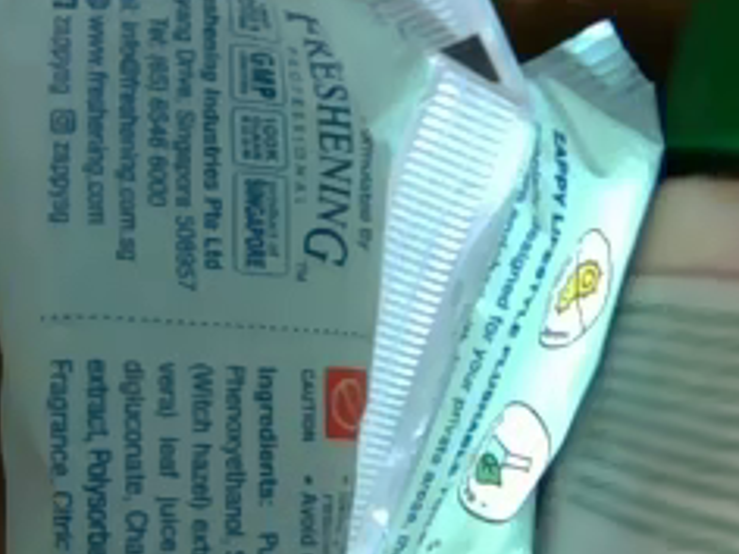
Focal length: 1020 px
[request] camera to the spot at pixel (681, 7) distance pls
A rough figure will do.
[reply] 0.15 m from the camera.
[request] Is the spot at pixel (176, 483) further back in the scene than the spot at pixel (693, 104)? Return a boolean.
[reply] False
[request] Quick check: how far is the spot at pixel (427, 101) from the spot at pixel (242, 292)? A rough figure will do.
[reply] Looks like 0.03 m.
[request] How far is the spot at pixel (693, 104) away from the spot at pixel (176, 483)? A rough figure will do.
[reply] Looks like 0.07 m.
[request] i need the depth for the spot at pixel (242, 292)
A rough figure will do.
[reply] Approximately 0.07 m.
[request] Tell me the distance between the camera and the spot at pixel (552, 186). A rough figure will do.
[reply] Its depth is about 0.10 m.
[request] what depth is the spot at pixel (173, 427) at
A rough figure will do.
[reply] 0.06 m, roughly.
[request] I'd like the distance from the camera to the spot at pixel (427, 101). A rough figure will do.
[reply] Looks like 0.09 m.
